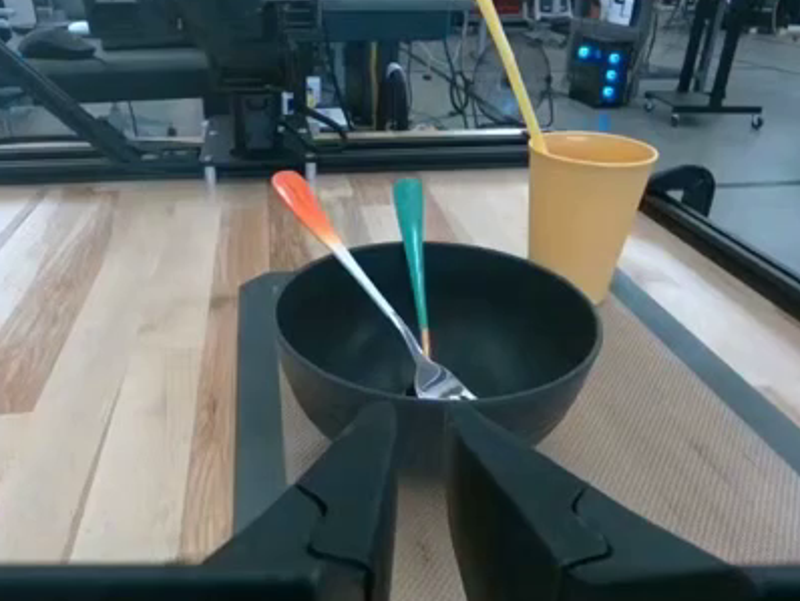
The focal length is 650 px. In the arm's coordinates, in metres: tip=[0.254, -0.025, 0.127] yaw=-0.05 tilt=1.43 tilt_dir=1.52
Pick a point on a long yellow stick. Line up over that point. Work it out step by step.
Long yellow stick: pixel (539, 135)
Spot straight below the gripper: below the picture
Gap right in the picture ≈ 0.103 m
Gap up in the picture ≈ 0.331 m
Picture right, in the arm's axes = (cos(yaw), sin(yaw)) = (cos(-0.05), sin(-0.05)) = (0.999, -0.050)
Picture up, in the arm's axes = (-sin(yaw), cos(yaw)) = (0.050, 0.999)
Move = gap right × picture right + gap up × picture up = 0.103 × (0.999, -0.050) + 0.331 × (0.050, 0.999) = (0.119, 0.326) m
Goal = tip + move = (0.254, -0.025) + (0.119, 0.326) = (0.373, 0.301) m
Length of the move = √(0.119² + 0.326²) = 0.347 m
Already lined up (within 0.02 m)? 0.347 ≥ 0.02, so no
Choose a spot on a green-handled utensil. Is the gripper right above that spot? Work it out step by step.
Green-handled utensil: pixel (409, 197)
Spot straight below the gripper: below the picture
Gap right in the picture ≈ 0.017 m
Gap up in the picture ≈ 0.263 m
Picture right, in the arm's axes = (cos(yaw), sin(yaw)) = (cos(-0.05), sin(-0.05)) = (0.999, -0.050)
Picture up, in the arm's axes = (-sin(yaw), cos(yaw)) = (0.050, 0.999)
Move = gap right × picture right + gap up × picture up = 0.017 × (0.999, -0.050) + 0.263 × (0.050, 0.999) = (0.030, 0.262) m
Goal = tip + move = (0.254, -0.025) + (0.030, 0.262) = (0.284, 0.237) m
Length of the move = √(0.030² + 0.262²) = 0.264 m
Lined up (within 0.02 m)? 0.264 ≥ 0.02, so no
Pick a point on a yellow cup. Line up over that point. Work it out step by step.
Yellow cup: pixel (587, 177)
Spot straight below the gripper: below the picture
Gap right in the picture ≈ 0.127 m
Gap up in the picture ≈ 0.300 m
Picture right, in the arm's axes = (cos(yaw), sin(yaw)) = (cos(-0.05), sin(-0.05)) = (0.999, -0.050)
Picture up, in the arm's axes = (-sin(yaw), cos(yaw)) = (0.050, 0.999)
Move = gap right × picture right + gap up × picture up = 0.127 × (0.999, -0.050) + 0.300 × (0.050, 0.999) = (0.142, 0.293) m
Goal = tip + move = (0.254, -0.025) + (0.142, 0.293) = (0.396, 0.268) m
Length of the move = √(0.142² + 0.293²) = 0.326 m
Already lined up (within 0.02 m)? 0.326 ≥ 0.02, so no
